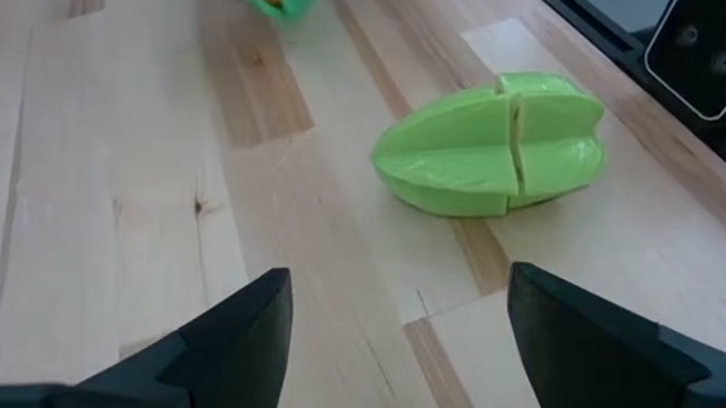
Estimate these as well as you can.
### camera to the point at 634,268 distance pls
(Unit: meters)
About 0.175 metres.

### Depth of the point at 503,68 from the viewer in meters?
About 0.245 metres.

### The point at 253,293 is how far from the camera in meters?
About 0.091 metres.

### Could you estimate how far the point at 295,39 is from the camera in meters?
About 0.270 metres.

